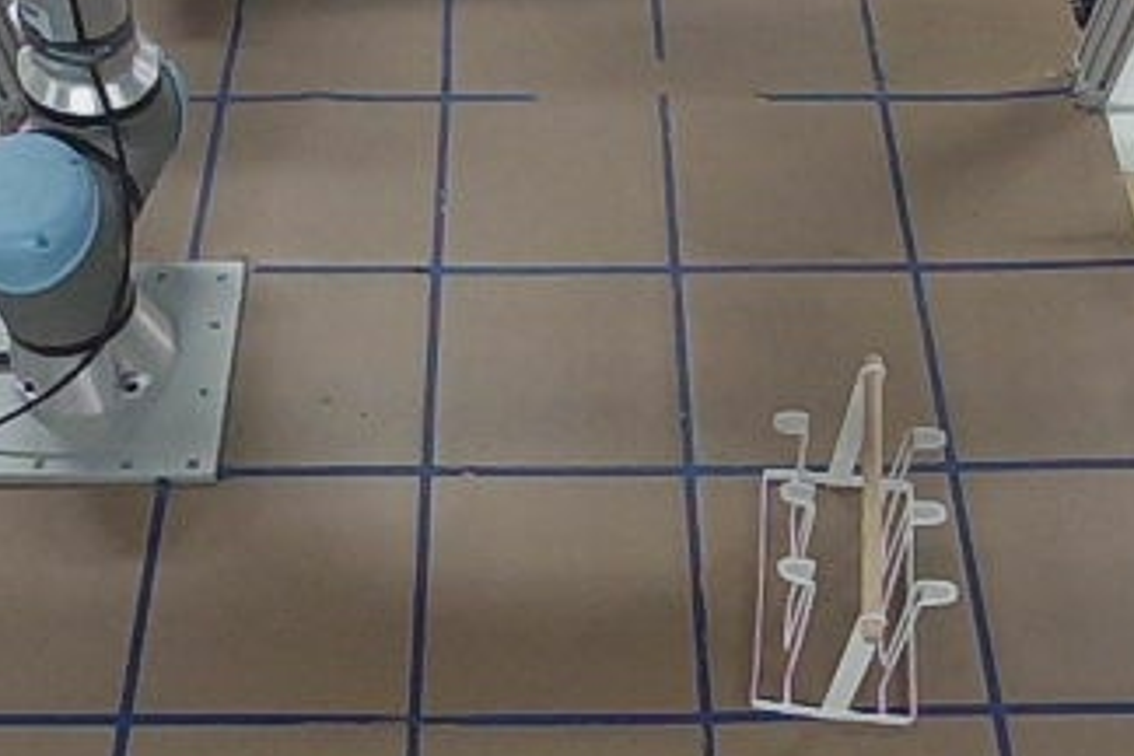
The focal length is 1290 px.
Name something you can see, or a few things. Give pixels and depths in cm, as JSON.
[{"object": "white wire cup rack", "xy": [831, 607], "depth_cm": 110.5}]
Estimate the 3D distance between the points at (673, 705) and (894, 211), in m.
0.605
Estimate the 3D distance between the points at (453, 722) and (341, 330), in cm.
42.6
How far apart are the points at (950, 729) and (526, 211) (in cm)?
66.9
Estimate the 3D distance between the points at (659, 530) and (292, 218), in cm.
51.8
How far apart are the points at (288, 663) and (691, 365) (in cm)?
47.3
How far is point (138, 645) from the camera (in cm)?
109.6
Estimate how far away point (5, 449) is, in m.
1.177
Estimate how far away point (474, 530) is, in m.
1.150
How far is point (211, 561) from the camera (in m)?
1.139
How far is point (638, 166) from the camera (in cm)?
136.8
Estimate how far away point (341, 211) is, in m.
1.342
